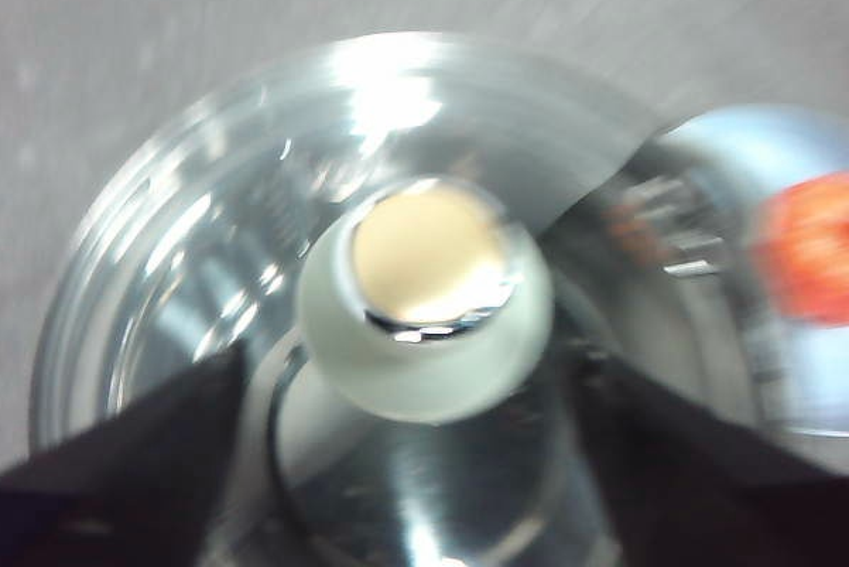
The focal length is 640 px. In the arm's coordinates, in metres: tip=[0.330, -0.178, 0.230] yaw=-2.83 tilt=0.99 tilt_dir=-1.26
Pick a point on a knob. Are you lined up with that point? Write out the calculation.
Knob: pixel (425, 299)
Where the gripper would land if lowered straight down: (410, 554)
Offset right in the image ≈ 0.005 m
Offset up in the image ≈ 0.028 m
Image right, in the arm's axes = (cos(yaw), sin(yaw)) = (cos(-2.83), sin(-2.83)) = (-0.952, -0.307)
Image up, in the arm's axes = (-sin(yaw), cos(yaw)) = (0.307, -0.952)
Move = offset right × image right + offset up × image up = 0.005 × (-0.952, -0.307) + 0.028 × (0.307, -0.952) = (0.004, -0.028) m
Goal = tip + move = (0.330, -0.178) + (0.004, -0.028) = (0.334, -0.206) m
Length of the move = √(0.004² + (-0.028)²) = 0.028 m
Lined up (within 0.02 m)? 0.028 ≥ 0.02, so no
